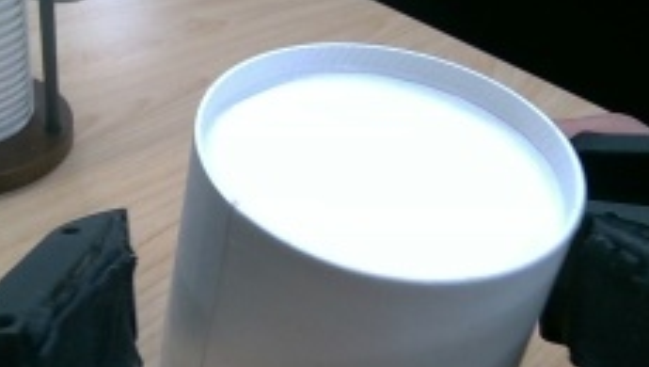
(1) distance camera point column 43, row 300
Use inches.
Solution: 2.7in.
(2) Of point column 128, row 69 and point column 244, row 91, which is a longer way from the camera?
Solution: Point column 128, row 69.
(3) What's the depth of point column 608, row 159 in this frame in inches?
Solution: 5.5in.
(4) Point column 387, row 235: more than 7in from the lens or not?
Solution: Nope.
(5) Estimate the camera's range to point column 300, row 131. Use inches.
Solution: 3.7in.
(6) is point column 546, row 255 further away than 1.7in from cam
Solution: Yep.
